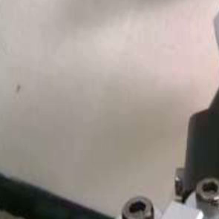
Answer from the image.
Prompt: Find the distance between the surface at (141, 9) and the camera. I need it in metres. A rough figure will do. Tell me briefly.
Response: The depth of the surface at (141, 9) is 0.35 metres.

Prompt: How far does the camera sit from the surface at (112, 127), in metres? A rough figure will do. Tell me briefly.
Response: The camera is separated from the surface at (112, 127) by 0.43 metres.

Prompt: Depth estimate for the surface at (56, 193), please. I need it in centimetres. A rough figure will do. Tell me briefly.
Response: The z-distance from the camera to the surface at (56, 193) is 51 centimetres.

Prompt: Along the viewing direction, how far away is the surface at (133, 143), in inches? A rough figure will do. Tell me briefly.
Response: From the lens, the surface at (133, 143) is about 17 inches away.

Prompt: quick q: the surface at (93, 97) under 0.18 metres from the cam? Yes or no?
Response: No.

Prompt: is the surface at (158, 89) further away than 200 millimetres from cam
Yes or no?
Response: Yes.

